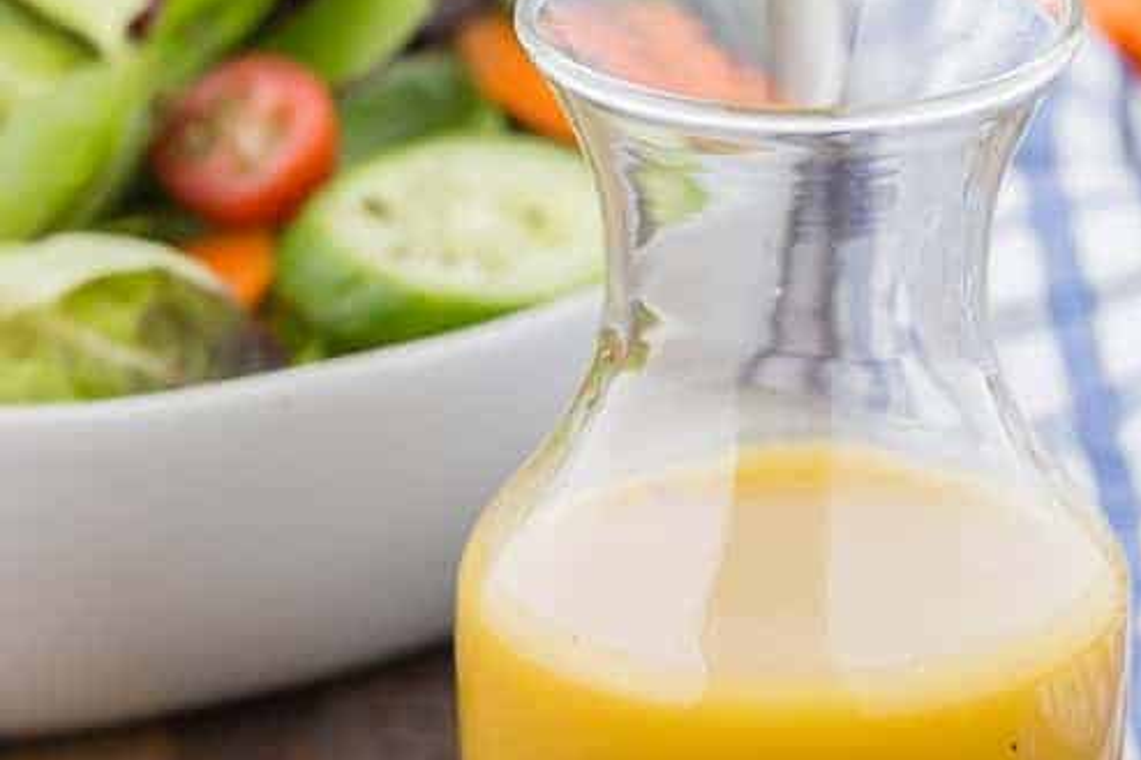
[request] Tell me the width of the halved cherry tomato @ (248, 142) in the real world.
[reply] 23mm
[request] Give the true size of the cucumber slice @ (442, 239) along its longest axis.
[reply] 40mm
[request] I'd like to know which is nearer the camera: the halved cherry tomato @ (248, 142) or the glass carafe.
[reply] the glass carafe
